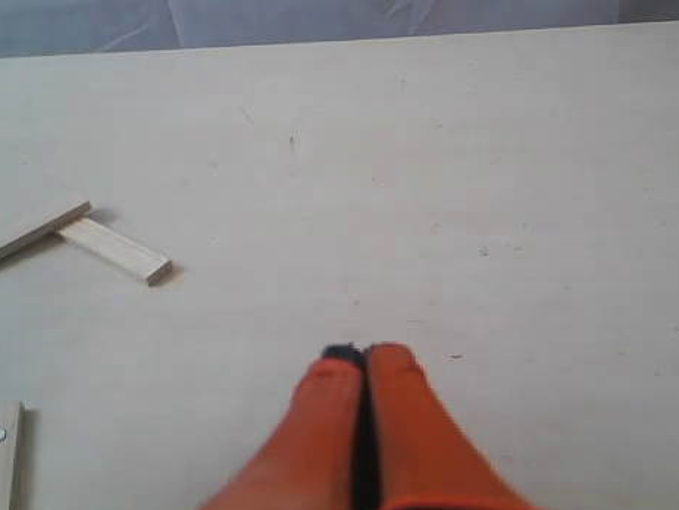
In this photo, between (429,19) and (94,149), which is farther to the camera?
(429,19)

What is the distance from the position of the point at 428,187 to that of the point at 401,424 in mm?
383

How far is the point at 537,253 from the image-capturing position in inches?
15.89

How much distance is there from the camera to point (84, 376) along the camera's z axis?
366 millimetres

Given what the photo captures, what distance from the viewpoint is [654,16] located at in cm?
71.5

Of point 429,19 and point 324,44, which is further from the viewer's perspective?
point 429,19

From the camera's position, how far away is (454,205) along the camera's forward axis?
447 millimetres

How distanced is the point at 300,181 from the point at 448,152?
0.345 ft

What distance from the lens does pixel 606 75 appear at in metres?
0.565

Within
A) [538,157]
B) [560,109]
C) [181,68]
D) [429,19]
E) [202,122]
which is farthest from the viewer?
[429,19]

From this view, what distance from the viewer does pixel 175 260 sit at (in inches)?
16.97

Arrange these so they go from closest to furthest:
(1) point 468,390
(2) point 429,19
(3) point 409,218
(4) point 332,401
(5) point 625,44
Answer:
(4) point 332,401
(1) point 468,390
(3) point 409,218
(5) point 625,44
(2) point 429,19

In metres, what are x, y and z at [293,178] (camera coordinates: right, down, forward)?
(-0.031, -0.052, 0.488)

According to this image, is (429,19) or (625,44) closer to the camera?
(625,44)

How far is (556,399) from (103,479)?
0.650ft

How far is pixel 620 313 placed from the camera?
14.25 inches

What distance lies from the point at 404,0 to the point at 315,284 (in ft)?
1.454

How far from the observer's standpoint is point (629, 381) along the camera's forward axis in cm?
33.0

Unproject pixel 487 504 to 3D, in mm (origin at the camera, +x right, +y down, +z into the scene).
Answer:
(15, 25, 75)

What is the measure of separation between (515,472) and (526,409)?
0.106 feet

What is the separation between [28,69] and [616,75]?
51.8 cm

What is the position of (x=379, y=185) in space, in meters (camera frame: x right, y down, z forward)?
(0.027, -0.045, 0.472)

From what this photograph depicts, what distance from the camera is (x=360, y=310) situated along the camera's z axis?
0.382m
